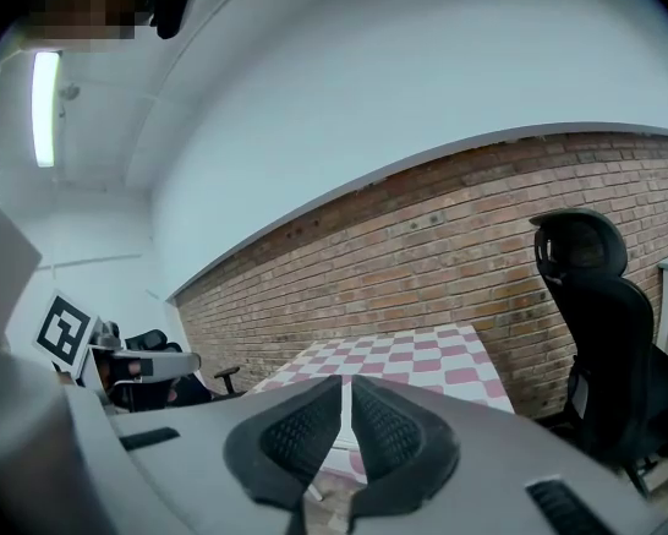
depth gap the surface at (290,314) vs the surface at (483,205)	0.490m
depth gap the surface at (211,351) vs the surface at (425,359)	1.205m
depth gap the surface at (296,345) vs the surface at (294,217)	0.166m
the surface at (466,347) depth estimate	0.470m
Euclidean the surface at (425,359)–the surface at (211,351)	2.120m
